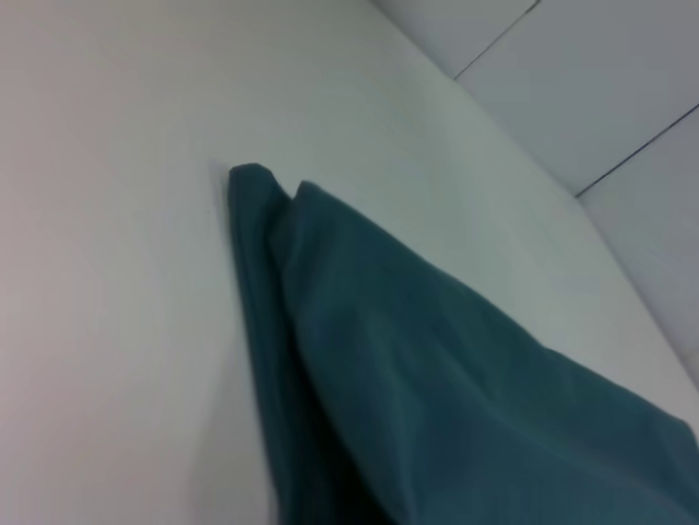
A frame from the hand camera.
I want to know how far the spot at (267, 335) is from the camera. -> It's roughly 0.276 meters from the lens.
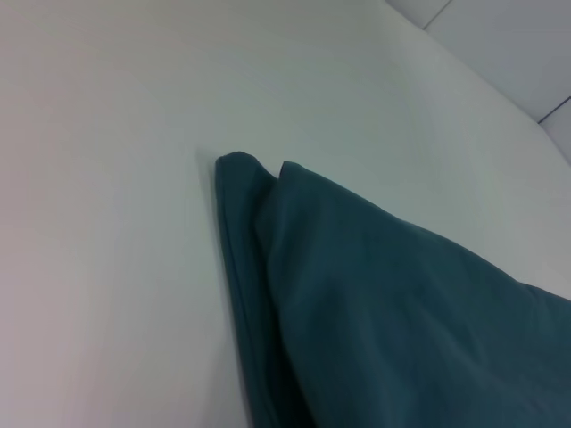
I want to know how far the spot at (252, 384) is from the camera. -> It's roughly 0.219 meters from the lens.
